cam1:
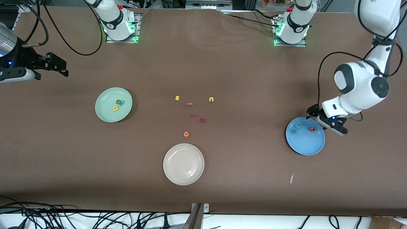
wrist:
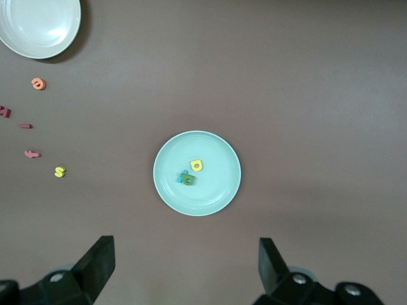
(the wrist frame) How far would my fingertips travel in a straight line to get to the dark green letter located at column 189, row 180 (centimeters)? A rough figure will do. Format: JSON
{"value_cm": 41}

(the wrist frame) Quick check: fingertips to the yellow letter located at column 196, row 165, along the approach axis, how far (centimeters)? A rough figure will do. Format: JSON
{"value_cm": 41}

